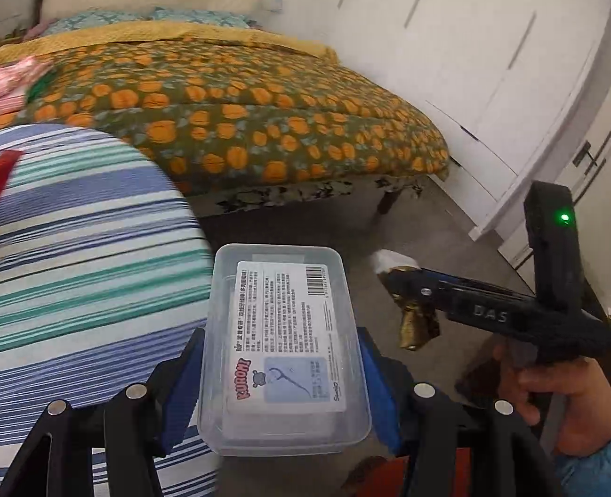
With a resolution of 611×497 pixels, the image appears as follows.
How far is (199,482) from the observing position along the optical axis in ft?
0.38

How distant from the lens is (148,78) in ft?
1.47

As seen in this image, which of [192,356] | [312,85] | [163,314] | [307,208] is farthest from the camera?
[307,208]

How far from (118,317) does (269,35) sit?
57.81 inches

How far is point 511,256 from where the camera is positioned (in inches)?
62.98

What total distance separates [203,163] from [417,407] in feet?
1.64

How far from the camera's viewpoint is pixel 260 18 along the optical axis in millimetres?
1956

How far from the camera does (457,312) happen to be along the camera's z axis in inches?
5.85

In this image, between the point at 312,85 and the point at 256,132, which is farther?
the point at 312,85

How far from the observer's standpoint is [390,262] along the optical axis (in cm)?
22.6

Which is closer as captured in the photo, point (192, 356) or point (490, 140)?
point (192, 356)

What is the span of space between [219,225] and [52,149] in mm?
652

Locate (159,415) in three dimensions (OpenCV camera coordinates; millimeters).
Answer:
(-39, 45, 61)

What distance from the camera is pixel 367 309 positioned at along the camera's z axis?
2.941ft

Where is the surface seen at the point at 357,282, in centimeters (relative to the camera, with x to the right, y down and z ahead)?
(17.8, 11.2, 95.9)

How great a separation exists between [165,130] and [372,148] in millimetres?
524

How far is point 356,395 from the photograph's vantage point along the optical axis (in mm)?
97

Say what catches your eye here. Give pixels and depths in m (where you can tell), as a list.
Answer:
- clear plastic box [285,350]
- striped table [47,308]: 0.142 m
- orange-patterned quilt [235,110]: 0.515 m
